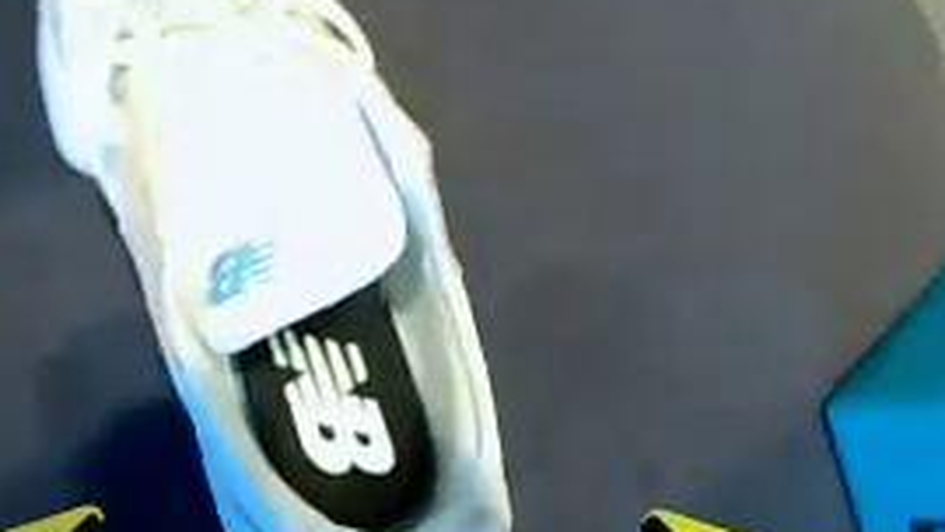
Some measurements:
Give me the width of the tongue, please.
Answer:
0.062m.
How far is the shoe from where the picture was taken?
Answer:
0.193m.
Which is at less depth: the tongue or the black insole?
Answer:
The tongue.
